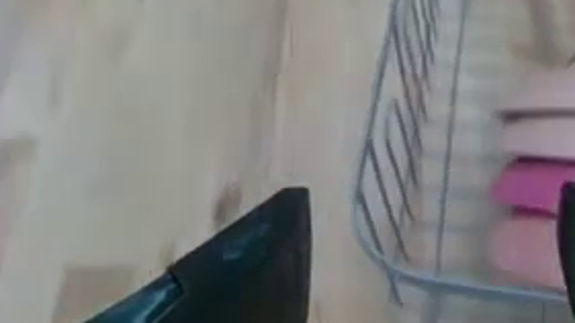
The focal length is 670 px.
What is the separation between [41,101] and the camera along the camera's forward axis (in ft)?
1.731

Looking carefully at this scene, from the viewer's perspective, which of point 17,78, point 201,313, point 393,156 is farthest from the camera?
point 17,78

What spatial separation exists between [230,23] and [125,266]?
0.225m

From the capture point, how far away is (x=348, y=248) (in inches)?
16.70

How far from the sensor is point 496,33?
20.28 inches

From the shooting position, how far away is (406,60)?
1.671 ft

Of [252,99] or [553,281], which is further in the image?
[252,99]

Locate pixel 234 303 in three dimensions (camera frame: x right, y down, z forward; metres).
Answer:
(-0.005, 0.015, 0.073)

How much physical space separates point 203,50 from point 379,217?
8.25 inches

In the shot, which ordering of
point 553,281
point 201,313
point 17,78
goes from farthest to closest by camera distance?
point 17,78
point 553,281
point 201,313

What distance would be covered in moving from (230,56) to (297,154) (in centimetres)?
11.5

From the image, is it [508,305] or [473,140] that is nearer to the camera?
[508,305]

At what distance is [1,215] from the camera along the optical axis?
47.0 cm

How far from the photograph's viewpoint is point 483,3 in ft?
1.762

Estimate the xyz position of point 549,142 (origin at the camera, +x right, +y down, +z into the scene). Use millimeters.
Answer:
(116, -8, 283)

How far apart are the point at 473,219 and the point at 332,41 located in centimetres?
19.3

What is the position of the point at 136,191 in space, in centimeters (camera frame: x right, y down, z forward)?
(-10.1, 1.9, 46.9)

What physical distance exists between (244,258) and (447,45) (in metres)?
0.464

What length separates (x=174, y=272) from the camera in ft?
0.262

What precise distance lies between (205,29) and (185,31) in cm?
1.7

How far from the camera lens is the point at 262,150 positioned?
47.8cm

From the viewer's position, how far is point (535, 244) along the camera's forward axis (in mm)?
273
